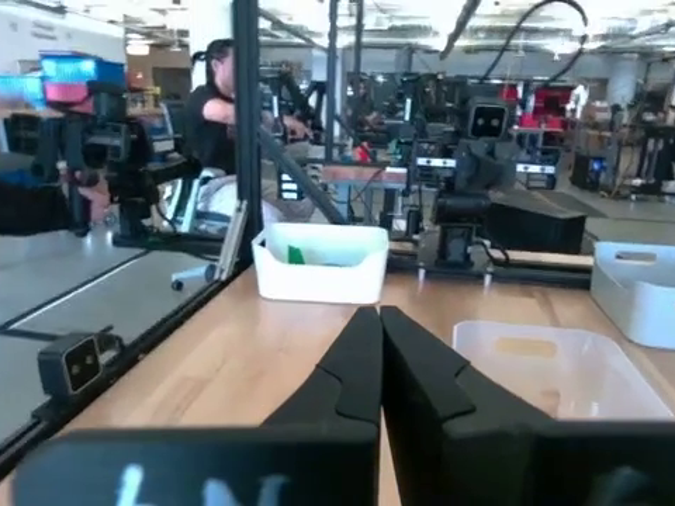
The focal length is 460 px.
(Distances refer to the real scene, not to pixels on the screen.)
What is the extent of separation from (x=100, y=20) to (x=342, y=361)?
5.489 meters

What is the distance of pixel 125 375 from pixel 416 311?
0.375m

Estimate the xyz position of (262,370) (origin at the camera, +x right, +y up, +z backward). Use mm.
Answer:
(-80, -126, -491)

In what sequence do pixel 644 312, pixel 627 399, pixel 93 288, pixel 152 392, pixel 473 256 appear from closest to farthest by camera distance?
pixel 627 399, pixel 152 392, pixel 644 312, pixel 473 256, pixel 93 288

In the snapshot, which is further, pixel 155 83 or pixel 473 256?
pixel 155 83

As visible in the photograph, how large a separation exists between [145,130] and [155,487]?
0.982 m

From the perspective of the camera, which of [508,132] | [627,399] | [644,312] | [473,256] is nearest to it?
[627,399]

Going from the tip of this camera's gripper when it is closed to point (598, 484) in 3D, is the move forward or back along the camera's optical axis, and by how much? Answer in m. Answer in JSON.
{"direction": "back", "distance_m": 0.073}

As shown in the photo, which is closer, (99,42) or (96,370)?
(96,370)

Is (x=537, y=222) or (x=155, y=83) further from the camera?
(x=155, y=83)

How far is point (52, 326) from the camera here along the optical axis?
236.5 centimetres

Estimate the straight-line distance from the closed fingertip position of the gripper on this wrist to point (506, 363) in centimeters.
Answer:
37.2

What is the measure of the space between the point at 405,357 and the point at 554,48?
15.781 feet

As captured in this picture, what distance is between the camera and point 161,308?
263.1 cm

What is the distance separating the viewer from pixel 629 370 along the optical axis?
36.1cm

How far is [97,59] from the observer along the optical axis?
367.9cm

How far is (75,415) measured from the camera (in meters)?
0.412

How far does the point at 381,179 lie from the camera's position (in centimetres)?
216.3

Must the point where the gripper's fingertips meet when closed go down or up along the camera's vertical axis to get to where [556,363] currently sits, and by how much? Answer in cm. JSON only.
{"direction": "down", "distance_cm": 8.6}

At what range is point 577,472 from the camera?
0.036 metres

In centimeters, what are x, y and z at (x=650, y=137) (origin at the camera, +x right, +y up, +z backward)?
(318.6, 118.1, -457.6)

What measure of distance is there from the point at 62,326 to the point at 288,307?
7.253 feet

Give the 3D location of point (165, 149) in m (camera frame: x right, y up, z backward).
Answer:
(-0.393, 0.236, -1.042)

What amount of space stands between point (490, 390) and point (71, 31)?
544.1 centimetres

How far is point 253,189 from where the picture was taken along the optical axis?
0.803 m

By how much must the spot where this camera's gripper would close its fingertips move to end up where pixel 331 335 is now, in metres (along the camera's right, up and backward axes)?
(-0.019, -0.085, -0.464)

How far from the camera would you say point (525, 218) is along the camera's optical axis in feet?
9.609
